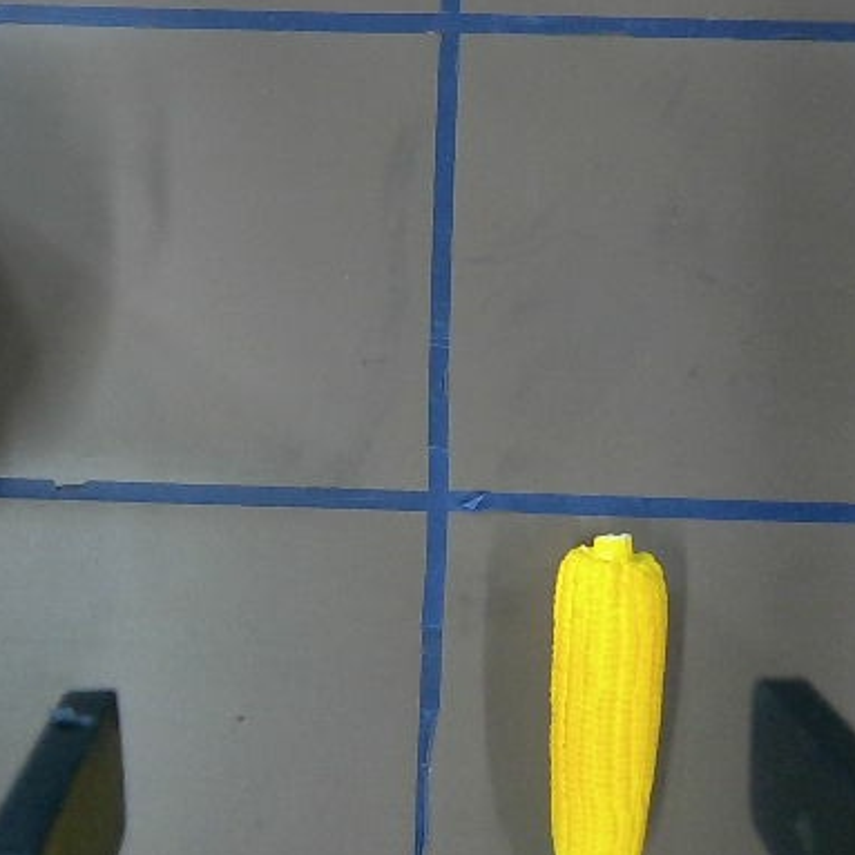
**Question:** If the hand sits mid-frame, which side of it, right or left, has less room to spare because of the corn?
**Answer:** Right.

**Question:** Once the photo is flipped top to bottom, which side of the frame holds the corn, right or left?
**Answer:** Right.

